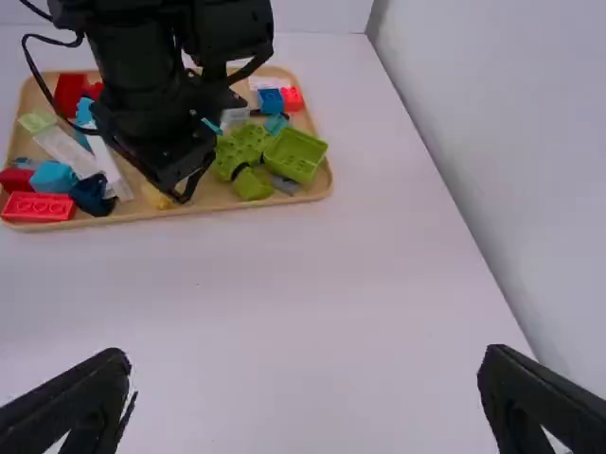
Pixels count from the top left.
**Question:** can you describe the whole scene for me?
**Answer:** a wooden tray holding red, blue, green and white plastic pieces sits toward the back of a plain white surface, with a dark robotic arm or gripper with cables partly blocking it. two black gripper fingers poke in from the lower left and lower right corners. the rest of the surface is mostly empty, and there's a pale wall along the right side.

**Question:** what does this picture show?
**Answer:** a black robot gripper hangs over a wooden tray of colorful toy bricks on a white table.

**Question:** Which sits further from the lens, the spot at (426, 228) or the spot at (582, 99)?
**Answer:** The spot at (426, 228)

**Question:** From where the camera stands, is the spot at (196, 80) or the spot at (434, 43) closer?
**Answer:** The spot at (196, 80)

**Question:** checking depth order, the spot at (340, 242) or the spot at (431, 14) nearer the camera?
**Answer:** The spot at (340, 242)

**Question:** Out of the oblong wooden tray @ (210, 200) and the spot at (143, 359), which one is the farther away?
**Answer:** The oblong wooden tray @ (210, 200)

